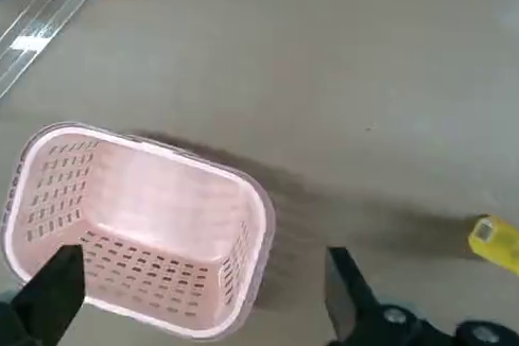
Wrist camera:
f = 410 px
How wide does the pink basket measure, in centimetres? 19.2 cm
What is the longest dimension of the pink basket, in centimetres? 29.7 cm
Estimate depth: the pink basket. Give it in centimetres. 62.3 cm
